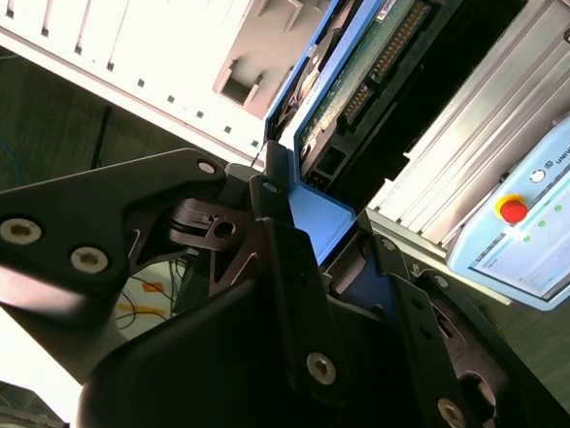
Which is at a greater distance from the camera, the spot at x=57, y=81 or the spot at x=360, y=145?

spot at x=57, y=81

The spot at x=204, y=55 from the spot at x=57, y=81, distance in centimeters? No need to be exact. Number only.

108

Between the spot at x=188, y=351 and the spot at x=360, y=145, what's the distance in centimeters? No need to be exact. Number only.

9

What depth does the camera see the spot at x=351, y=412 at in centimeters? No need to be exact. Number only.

7

